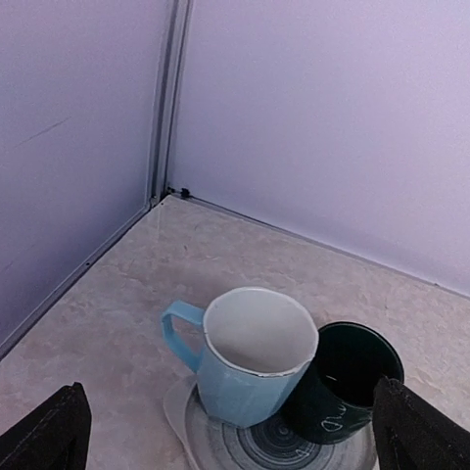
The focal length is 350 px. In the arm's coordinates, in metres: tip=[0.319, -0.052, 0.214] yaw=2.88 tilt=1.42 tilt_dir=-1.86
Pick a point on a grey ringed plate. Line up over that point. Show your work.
Grey ringed plate: pixel (254, 453)
Spot straight below the gripper: below the image
Error right in the image: about 0.063 m
Error up in the image: about 0.054 m
Image right, in the arm's axes = (cos(yaw), sin(yaw)) = (cos(2.88), sin(2.88)) = (-0.966, 0.259)
Image up, in the arm's axes = (-sin(yaw), cos(yaw)) = (-0.259, -0.966)
Move = error right * image right + error up * image up = 0.063 * (-0.966, 0.259) + 0.054 * (-0.259, -0.966) = (-0.075, -0.036) m
New position = tip + move = (0.319, -0.052) + (-0.075, -0.036) = (0.244, -0.088) m
Length of the move = sqrt((-0.075)^2 + (-0.036)^2) = 0.083 m
Already lined up (within 0.02 m)? 0.083 >= 0.02, so no
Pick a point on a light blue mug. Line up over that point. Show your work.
Light blue mug: pixel (244, 376)
Spot straight below the gripper: below the image
Error right in the image: about 0.029 m
Error up in the image: about 0.070 m
Image right, in the arm's axes = (cos(yaw), sin(yaw)) = (cos(2.88), sin(2.88)) = (-0.966, 0.259)
Image up, in the arm's axes = (-sin(yaw), cos(yaw)) = (-0.259, -0.966)
Move = error right * image right + error up * image up = 0.029 * (-0.966, 0.259) + 0.070 * (-0.259, -0.966) = (-0.046, -0.060) m
New position = tip + move = (0.319, -0.052) + (-0.046, -0.060) = (0.273, -0.112) m
Length of the move = sqrt((-0.046)^2 + (-0.060)^2) = 0.076 m
Already lined up (within 0.02 m)? 0.076 >= 0.02, so no
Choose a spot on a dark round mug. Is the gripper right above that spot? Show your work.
Dark round mug: pixel (347, 387)
Spot straight below the gripper: below the image
Error right in the image: about 0.153 m
Error up in the image: about 0.112 m
Image right, in the arm's axes = (cos(yaw), sin(yaw)) = (cos(2.88), sin(2.88)) = (-0.966, 0.259)
Image up, in the arm's axes = (-sin(yaw), cos(yaw)) = (-0.259, -0.966)
Move = error right * image right + error up * image up = 0.153 * (-0.966, 0.259) + 0.112 * (-0.259, -0.966) = (-0.177, -0.069) m
New position = tip + move = (0.319, -0.052) + (-0.177, -0.069) = (0.142, -0.121) m
Length of the move = sqrt((-0.177)^2 + (-0.069)^2) = 0.190 m
Lined up (within 0.02 m)? 0.190 >= 0.02, so no
